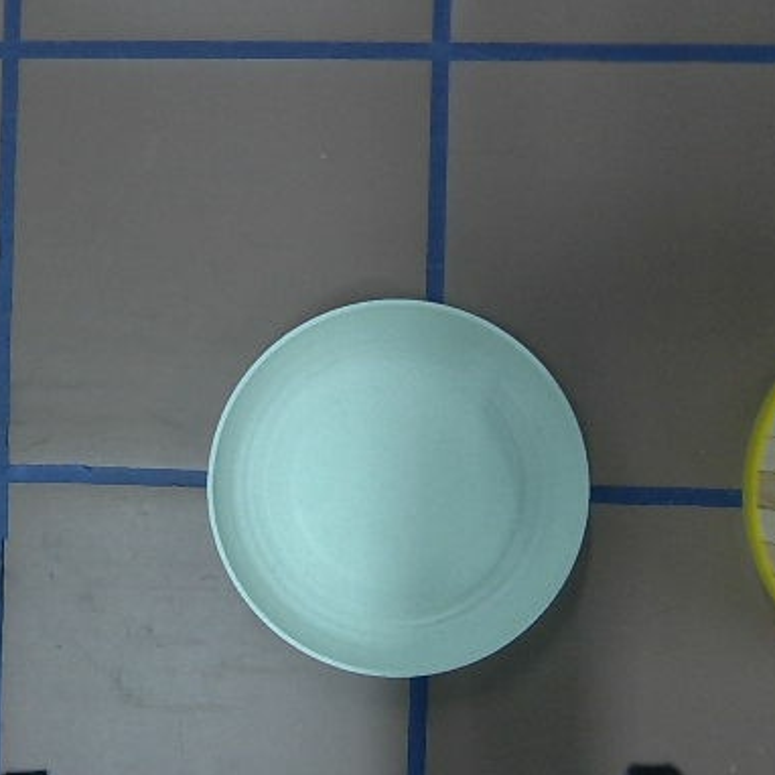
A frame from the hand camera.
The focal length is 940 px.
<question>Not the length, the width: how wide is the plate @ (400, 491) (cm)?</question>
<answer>Roughly 20.0cm</answer>
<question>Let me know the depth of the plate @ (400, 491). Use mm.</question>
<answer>Roughly 519mm</answer>
